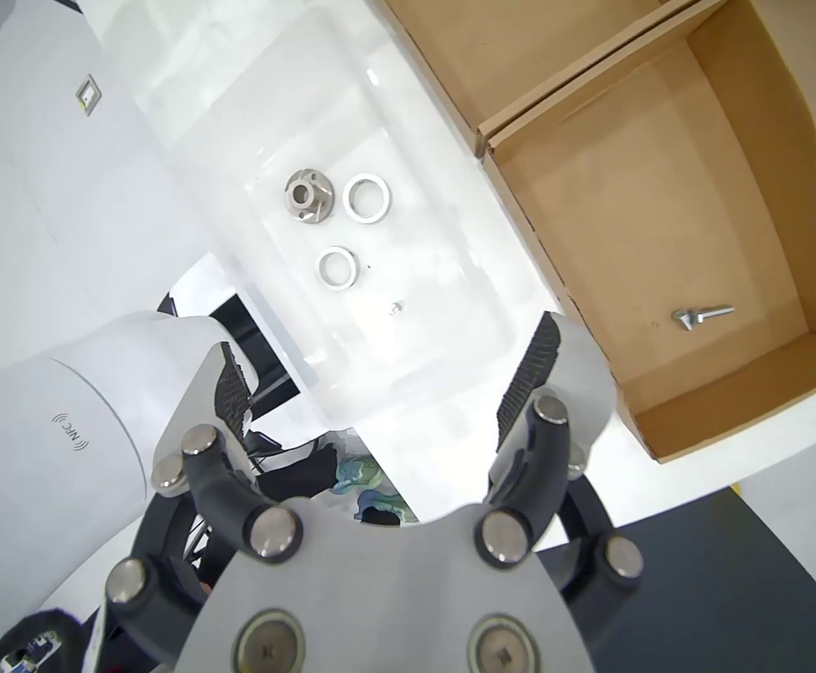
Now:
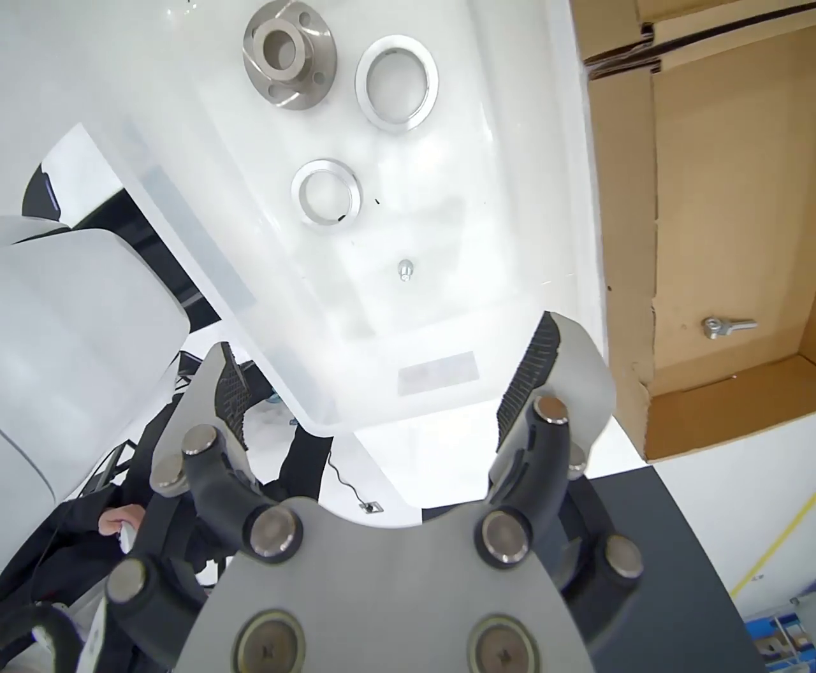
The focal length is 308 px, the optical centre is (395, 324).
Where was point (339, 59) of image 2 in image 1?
[335, 193]
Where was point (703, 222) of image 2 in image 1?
[618, 231]
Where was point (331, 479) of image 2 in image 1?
hidden
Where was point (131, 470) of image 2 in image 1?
[207, 552]
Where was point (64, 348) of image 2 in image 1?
[175, 383]
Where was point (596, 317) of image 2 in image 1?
hidden
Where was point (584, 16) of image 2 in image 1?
[462, 132]
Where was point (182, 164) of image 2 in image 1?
[255, 265]
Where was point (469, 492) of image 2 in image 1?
hidden
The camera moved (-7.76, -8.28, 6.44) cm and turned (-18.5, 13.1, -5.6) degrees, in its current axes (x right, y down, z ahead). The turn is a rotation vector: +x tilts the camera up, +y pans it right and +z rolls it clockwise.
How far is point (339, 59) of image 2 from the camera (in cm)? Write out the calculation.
Same point in image 1: (335, 193)
Lens distortion: too large to triangulate
Depth by eye ≈ 17.9 cm
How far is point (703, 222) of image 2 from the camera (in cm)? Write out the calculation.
Same point in image 1: (618, 231)
Lens distortion: too large to triangulate
Depth by eye ≈ 21.5 cm
